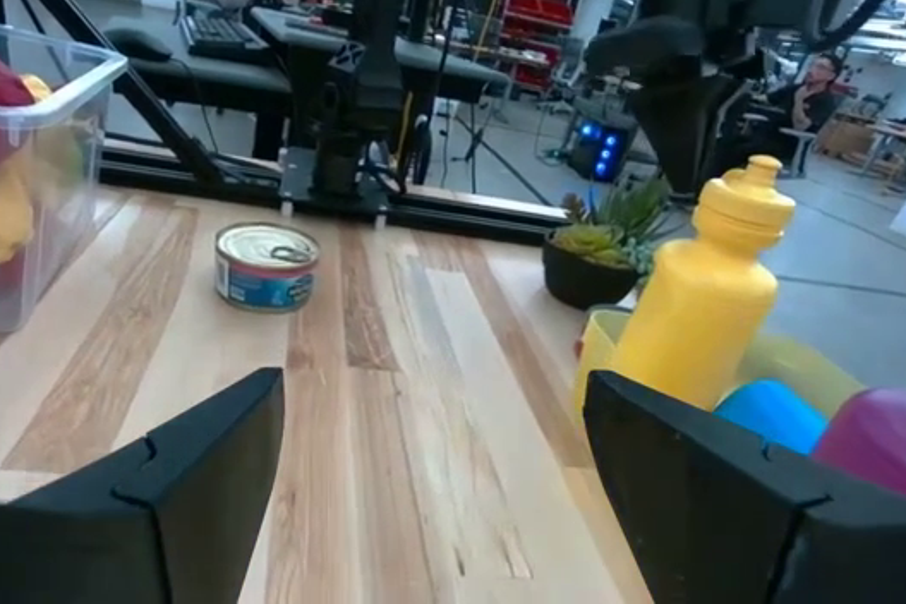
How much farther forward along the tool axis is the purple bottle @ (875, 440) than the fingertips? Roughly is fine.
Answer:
9 cm ahead.
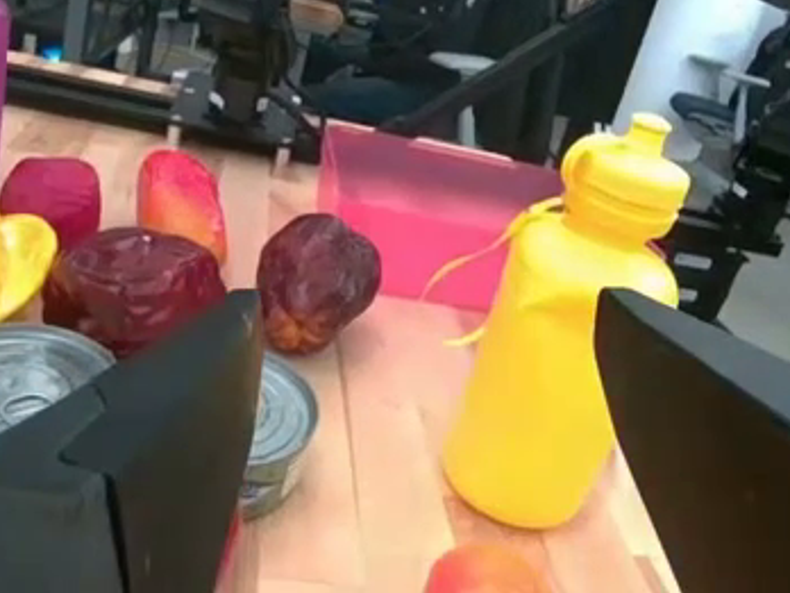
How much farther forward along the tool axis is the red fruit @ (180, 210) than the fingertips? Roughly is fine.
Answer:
34 cm ahead.
